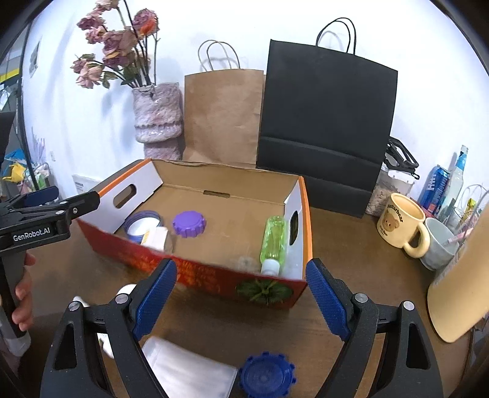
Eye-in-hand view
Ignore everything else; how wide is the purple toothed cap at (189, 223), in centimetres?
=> 5.4 centimetres.
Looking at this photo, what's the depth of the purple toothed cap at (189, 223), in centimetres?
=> 28.4 centimetres.
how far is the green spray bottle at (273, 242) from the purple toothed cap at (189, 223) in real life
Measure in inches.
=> 5.2 inches.
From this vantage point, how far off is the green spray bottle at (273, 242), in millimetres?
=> 249 millimetres.
